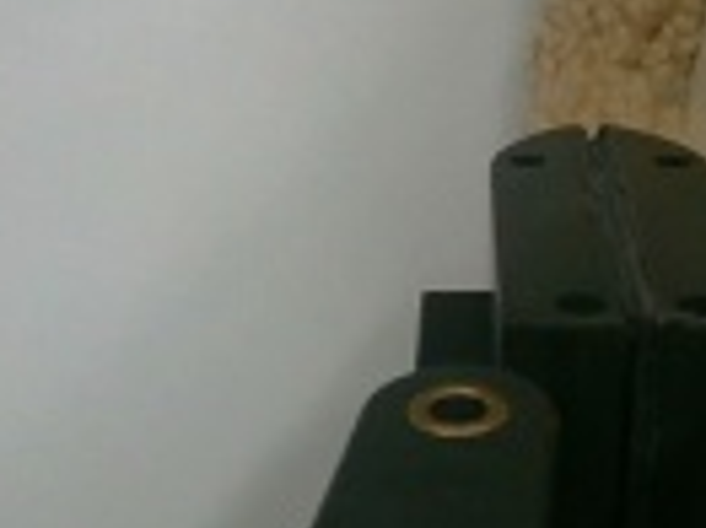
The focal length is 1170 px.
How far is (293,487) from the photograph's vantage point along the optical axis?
0.162 m

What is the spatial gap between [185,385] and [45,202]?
40 mm

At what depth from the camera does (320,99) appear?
0.643ft

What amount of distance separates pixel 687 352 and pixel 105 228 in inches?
4.67

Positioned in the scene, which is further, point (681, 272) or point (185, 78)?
point (185, 78)

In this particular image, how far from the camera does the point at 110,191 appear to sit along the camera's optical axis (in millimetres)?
189

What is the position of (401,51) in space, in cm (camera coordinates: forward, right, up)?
(20.0, 0.9, 3.6)

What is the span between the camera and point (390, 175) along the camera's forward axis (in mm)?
187

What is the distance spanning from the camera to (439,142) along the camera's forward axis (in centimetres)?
19.0

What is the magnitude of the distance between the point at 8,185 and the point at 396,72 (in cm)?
6.4

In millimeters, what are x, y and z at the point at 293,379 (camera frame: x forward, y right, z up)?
(170, -8, -17)

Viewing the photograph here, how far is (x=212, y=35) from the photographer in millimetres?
204

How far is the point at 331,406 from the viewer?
0.167 metres

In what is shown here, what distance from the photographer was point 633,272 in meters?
0.093

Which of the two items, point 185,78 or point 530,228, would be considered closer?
point 530,228

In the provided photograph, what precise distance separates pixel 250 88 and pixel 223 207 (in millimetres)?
23

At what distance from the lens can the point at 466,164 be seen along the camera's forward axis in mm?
187

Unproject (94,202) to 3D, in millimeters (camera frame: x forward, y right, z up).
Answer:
(188, -39, 10)

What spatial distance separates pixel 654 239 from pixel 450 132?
95 millimetres
